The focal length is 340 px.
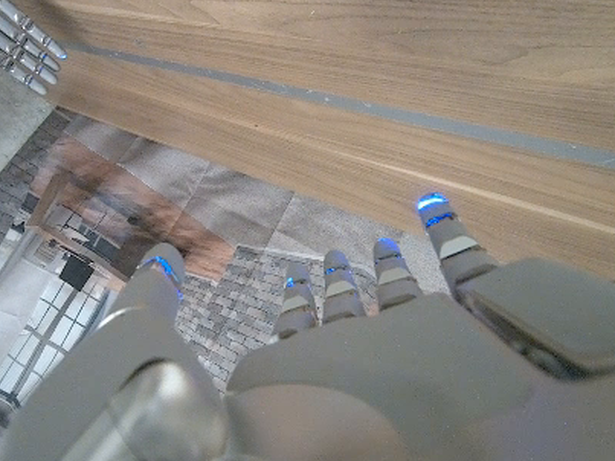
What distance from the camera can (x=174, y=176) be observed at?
761 mm

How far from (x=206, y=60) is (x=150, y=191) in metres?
0.41

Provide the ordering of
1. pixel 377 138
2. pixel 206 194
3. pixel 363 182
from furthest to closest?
pixel 206 194
pixel 363 182
pixel 377 138

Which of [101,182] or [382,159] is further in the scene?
[101,182]

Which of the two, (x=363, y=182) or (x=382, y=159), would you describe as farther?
(x=363, y=182)

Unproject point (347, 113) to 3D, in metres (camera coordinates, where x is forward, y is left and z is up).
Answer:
(0.427, -0.044, 0.130)

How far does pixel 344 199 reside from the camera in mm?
617

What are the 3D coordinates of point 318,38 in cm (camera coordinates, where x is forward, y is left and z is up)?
(34.9, -0.8, 17.7)

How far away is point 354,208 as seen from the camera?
24.89 inches

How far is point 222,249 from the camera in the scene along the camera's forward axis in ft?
2.24

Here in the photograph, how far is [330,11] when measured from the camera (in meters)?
0.32

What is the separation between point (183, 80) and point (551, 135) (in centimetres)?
45.8

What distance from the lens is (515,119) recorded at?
13.70 inches

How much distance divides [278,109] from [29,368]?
722 mm

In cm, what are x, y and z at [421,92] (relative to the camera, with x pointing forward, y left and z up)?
(35.8, -10.8, 12.5)

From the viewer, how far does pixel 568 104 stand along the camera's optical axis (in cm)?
31.6

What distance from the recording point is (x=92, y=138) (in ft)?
2.66

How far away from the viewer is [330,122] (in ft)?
1.50

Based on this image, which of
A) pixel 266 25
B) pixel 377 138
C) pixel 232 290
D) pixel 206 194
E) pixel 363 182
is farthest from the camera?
pixel 206 194

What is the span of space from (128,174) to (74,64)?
0.24 metres

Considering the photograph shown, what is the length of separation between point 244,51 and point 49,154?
0.73 meters

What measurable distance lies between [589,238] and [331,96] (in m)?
0.33

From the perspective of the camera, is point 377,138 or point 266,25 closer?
point 266,25
